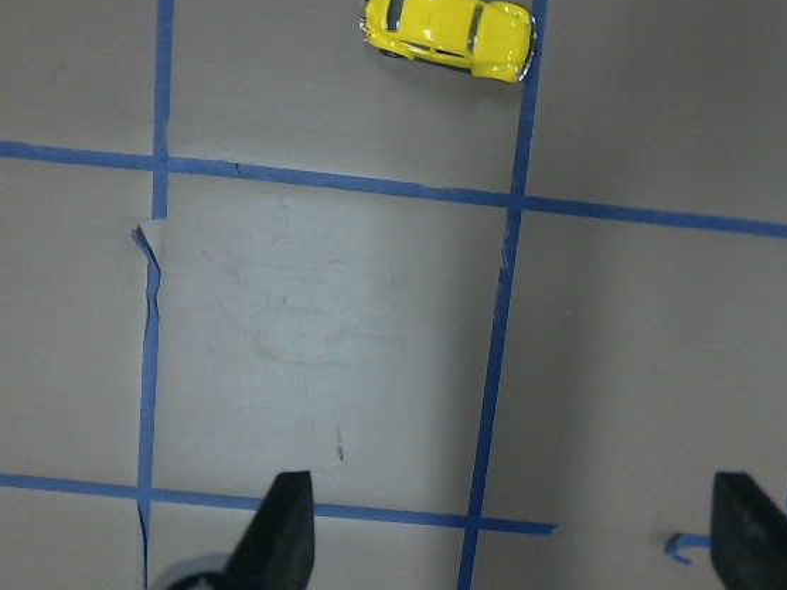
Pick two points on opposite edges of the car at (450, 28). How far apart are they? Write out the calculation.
Real span ≈ 11.2 cm
Endpoints: (363, 8), (534, 48)
Span in the image = √((534 − 363)² + (48 − 8)²) = 176 px
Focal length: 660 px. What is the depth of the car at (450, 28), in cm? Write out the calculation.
Depth = focal length × real span / span in the image = 660 × 11.2 / 176 = 42.0 cm
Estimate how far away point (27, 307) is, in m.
0.454
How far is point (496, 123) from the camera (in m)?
0.450
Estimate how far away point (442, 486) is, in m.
0.490
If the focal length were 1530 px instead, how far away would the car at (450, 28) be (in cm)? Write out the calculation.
Depth = focal length × real span / span in the image = 1530 × 11.2 / 176 = 97.4 cm
